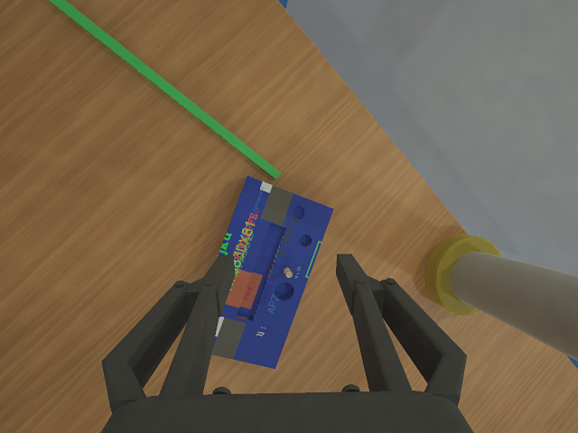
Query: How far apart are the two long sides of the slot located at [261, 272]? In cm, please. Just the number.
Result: 1.6
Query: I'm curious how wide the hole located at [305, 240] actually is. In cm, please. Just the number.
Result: 1.2
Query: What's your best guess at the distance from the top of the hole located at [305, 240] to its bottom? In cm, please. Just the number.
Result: 0.4
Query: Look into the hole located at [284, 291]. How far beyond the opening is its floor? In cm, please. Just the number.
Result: 0.5
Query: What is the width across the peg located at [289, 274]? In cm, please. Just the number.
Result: 0.6
